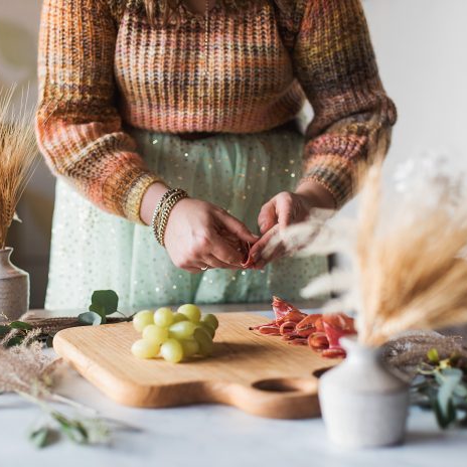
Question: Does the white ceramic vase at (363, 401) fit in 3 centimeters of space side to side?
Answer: Nope.

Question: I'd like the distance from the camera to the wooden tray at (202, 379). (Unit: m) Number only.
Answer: 1.098

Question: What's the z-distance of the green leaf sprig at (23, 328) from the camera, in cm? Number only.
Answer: 132.1

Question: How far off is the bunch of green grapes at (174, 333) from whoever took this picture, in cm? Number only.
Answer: 116.4

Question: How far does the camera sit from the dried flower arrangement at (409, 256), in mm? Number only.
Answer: 979

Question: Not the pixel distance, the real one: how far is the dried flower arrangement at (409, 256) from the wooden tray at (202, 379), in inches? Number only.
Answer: 9.6

